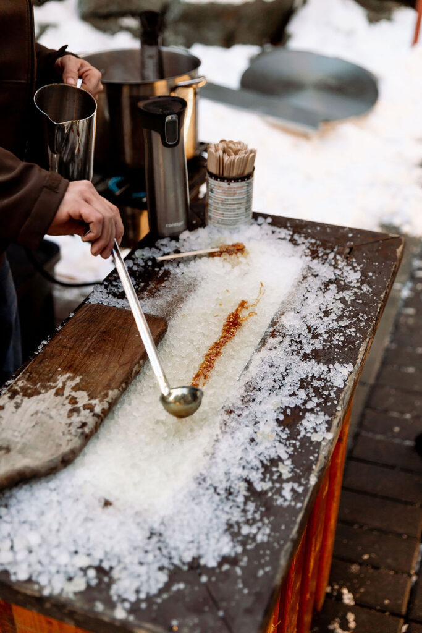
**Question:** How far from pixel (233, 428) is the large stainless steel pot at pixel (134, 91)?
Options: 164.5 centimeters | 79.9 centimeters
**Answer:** 79.9 centimeters

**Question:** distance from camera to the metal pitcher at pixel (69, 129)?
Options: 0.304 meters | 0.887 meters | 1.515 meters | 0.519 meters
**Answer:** 1.515 meters

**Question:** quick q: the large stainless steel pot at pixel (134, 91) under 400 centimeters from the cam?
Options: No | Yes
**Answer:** Yes

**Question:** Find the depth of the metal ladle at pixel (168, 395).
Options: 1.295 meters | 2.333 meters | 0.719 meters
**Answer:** 1.295 meters

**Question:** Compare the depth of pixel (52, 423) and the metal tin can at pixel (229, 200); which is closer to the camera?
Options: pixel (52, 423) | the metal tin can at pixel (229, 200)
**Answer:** pixel (52, 423)

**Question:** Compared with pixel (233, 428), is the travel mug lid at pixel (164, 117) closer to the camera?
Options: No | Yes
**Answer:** No

